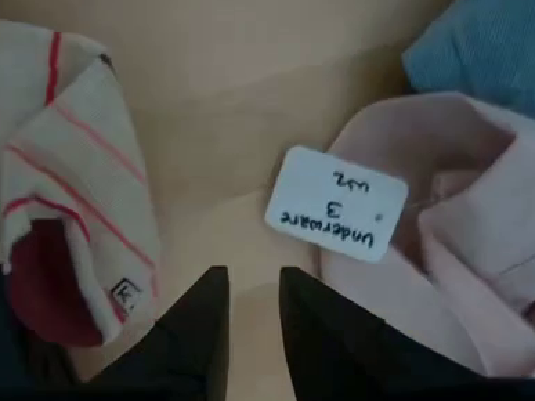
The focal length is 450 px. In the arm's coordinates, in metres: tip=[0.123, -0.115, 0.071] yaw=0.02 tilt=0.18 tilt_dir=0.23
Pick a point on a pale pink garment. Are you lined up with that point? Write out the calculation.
Pale pink garment: at (502, 231)
Going straight down, the gripper lands at: (205, 195)
Offset right in the image ≈ 0.095 m
Offset up in the image ≈ -0.003 m
Image right, in the arm's axes = (cos(yaw), sin(yaw)) = (cos(0.02), sin(0.02)) = (1.000, 0.020)
Image up, in the arm's axes = (-sin(yaw), cos(yaw)) = (-0.020, 1.000)
Move = offset right · image right + offset up · image up = 0.095 · (1.000, 0.020) + (-0.003) · (-0.020, 1.000) = (0.095, -0.001) m
Goal = tip + move = (0.123, -0.115) + (0.095, -0.001) = (0.218, -0.116) m
Distance to move = √(0.095² + (-0.001)²) = 0.095 m
Lined up (within 0.02 m)? 0.095 ≥ 0.02, so no
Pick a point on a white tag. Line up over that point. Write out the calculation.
White tag: at (336, 203)
Going straight down, the gripper lands at: (205, 195)
Offset right in the image ≈ 0.050 m
Offset up in the image ≈ -0.001 m
Image right, in the arm's axes = (cos(yaw), sin(yaw)) = (cos(0.02), sin(0.02)) = (1.000, 0.020)
Image up, in the arm's axes = (-sin(yaw), cos(yaw)) = (-0.020, 1.000)
Move = offset right · image right + offset up · image up = 0.050 · (1.000, 0.020) + (-0.001) · (-0.020, 1.000) = (0.050, 0.000) m
Goal = tip + move = (0.123, -0.115) + (0.050, 0.000) = (0.173, -0.115) m
Distance to move = √(0.050² + 0.000²) = 0.050 m
Lined up before the move (within 0.02 m)? 0.050 ≥ 0.02, so no
